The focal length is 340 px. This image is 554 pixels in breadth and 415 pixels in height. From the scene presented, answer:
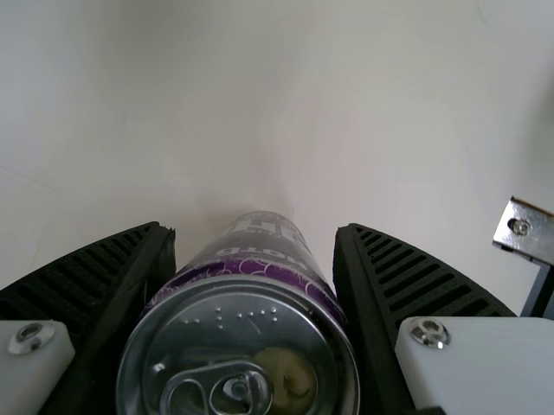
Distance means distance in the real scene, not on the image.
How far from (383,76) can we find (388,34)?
0.032 m

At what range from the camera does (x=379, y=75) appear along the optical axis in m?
0.246

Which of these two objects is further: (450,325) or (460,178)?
(460,178)

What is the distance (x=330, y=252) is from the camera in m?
0.245

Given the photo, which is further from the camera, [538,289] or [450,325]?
[538,289]

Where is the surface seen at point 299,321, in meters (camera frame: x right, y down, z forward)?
(0.006, 0.029, 0.084)

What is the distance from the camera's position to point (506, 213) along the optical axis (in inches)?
9.72

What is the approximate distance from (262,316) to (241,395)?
0.061 feet

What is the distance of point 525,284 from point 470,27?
194 mm

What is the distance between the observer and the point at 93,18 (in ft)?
0.808

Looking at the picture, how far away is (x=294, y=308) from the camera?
8.4 cm

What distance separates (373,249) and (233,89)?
0.594 feet

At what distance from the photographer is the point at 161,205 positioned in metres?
0.245

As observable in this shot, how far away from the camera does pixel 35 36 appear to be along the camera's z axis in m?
0.246

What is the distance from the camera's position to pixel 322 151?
9.68 inches

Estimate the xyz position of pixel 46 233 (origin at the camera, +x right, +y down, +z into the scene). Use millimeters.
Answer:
(-169, 23, 245)
